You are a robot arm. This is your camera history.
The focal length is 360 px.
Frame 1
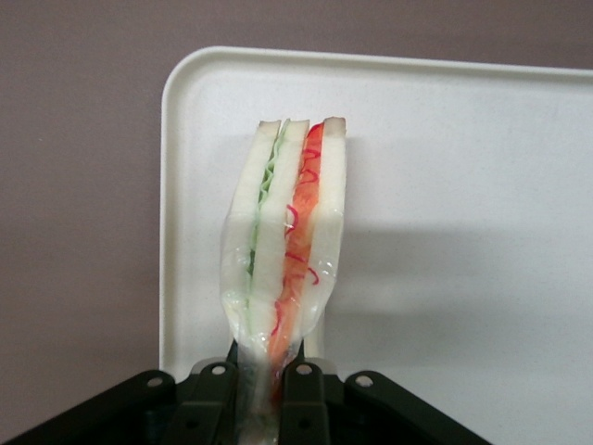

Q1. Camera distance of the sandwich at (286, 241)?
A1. approx. 15.4 cm

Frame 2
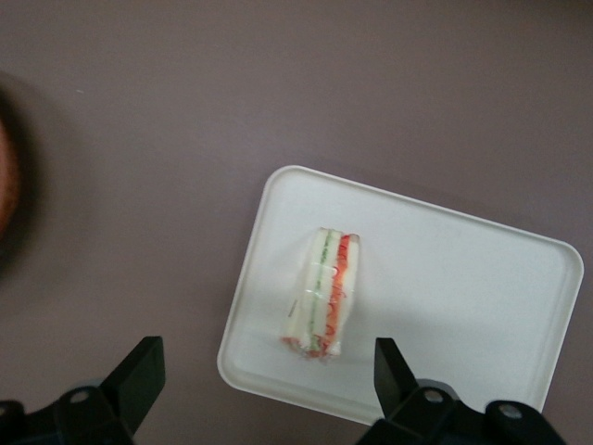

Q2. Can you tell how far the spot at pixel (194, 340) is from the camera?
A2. approx. 42.0 cm

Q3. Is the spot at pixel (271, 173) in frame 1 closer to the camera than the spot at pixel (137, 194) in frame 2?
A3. yes

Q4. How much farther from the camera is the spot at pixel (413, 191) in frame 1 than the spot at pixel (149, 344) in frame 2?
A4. 8.3 cm

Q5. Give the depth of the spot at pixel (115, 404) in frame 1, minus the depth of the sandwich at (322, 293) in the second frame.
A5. -25.3 cm

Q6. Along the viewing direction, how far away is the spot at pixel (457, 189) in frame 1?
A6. approx. 22.0 cm

